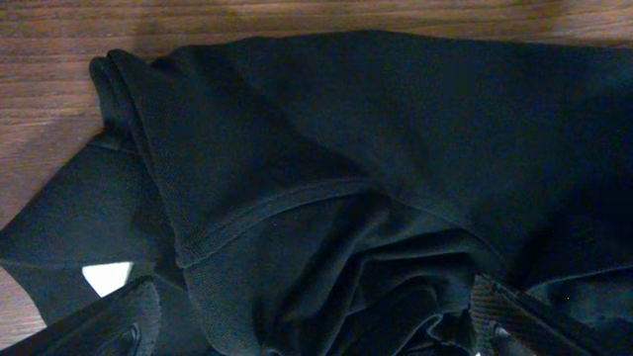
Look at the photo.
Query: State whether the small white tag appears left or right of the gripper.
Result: left
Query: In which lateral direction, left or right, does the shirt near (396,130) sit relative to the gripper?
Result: right
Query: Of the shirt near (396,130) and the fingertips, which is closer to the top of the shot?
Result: the shirt near (396,130)
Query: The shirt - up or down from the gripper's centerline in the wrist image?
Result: up
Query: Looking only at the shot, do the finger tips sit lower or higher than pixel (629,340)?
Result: higher
